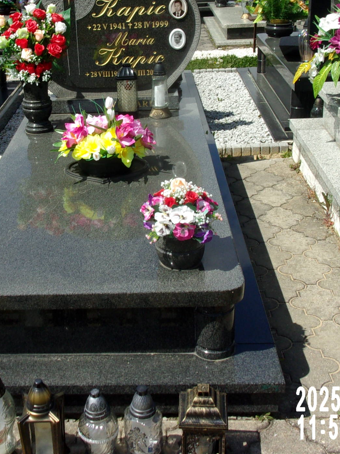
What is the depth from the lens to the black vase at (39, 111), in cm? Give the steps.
Edge pixels: (34, 83), (38, 133)
Real span across the line of sight ≈ 24.1 cm
Span in pixels = √((38 - 34)² + (133 - 83)²) = 50 px
Focal length ≈ 680 px
Distance = focal length × real span / span in pixels = 680 × 24.1 / 50 = 327.8 cm
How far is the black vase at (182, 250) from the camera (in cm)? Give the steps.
Edge pixels: (154, 246), (204, 251)
Real span across the line of sight ≈ 14.2 cm
Span in pixels = √((204 - 154)² + (251 - 246)²) = 50 px
Distance = focal length × real span / span in pixels = 680 × 14.2 / 50 = 193.1 cm
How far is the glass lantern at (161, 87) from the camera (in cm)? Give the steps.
Edge pixels: (160, 62), (160, 118)
Real span across the line of sight ≈ 30.4 cm
Span in pixels = 118 - 62 = 56 px
Distance = focal length × real span / span in pixels = 680 × 30.4 / 56 = 369.1 cm
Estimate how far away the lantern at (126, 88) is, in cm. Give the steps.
Edge pixels: (126, 63), (127, 113)
Real span across the line of sight ≈ 24.9 cm
Span in pixels = √((127 - 126)² + (113 - 63)²) = 50 px
Distance = focal length × real span / span in pixels = 680 × 24.9 / 50 = 338.6 cm
